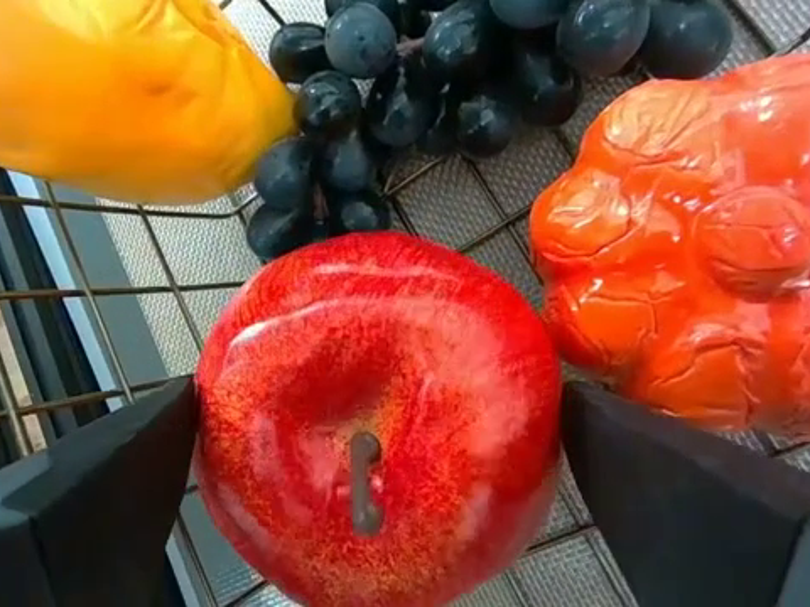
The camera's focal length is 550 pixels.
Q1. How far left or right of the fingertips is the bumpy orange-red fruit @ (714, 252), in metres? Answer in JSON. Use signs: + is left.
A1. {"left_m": -0.063}

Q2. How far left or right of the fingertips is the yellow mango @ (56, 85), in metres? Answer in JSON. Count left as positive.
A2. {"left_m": 0.068}

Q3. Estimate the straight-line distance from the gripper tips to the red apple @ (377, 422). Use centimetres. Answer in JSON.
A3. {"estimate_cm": 1.0}

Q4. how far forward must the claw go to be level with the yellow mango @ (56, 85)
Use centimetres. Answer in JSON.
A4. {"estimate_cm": 2.7}

